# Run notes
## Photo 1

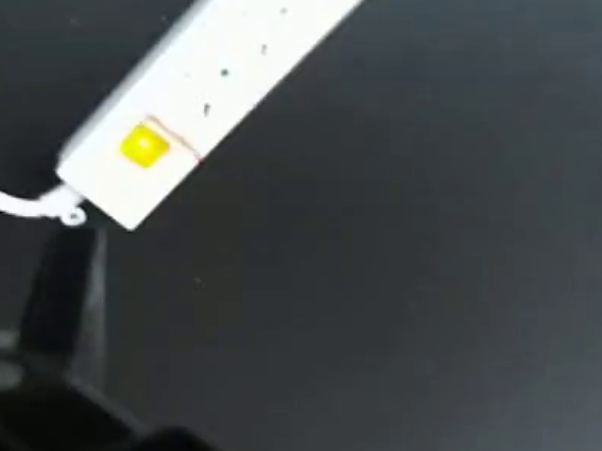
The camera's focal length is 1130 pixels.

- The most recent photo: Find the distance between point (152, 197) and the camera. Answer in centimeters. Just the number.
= 56.6
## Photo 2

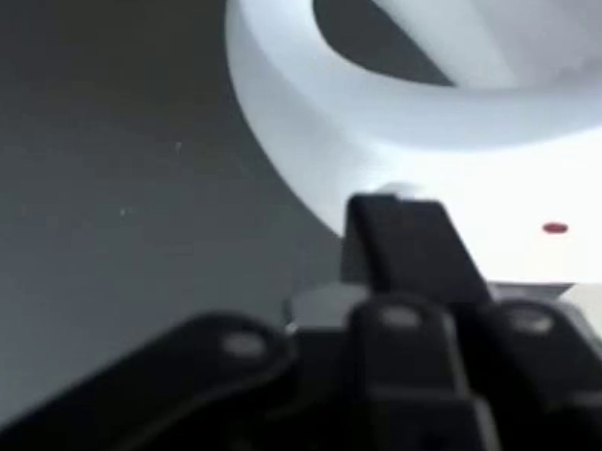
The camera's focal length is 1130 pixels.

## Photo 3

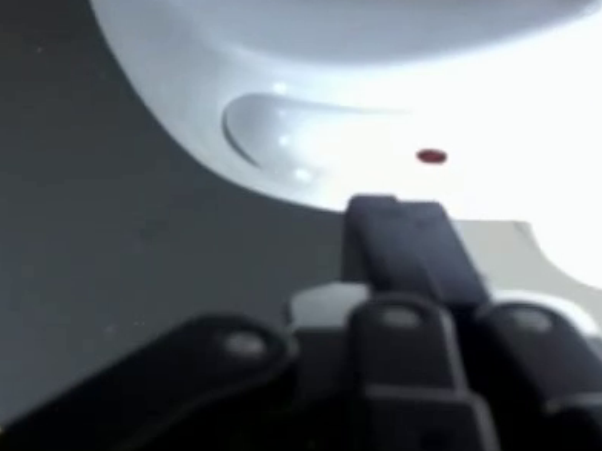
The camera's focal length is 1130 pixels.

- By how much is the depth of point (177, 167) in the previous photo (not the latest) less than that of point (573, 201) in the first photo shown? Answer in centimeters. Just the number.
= 21.4
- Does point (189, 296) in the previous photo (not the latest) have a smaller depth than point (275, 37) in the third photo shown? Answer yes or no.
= no
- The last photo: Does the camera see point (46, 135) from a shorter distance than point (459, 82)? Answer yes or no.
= no
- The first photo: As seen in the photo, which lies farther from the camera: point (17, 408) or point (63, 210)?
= point (63, 210)
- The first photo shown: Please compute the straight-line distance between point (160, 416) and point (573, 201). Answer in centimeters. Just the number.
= 26.3
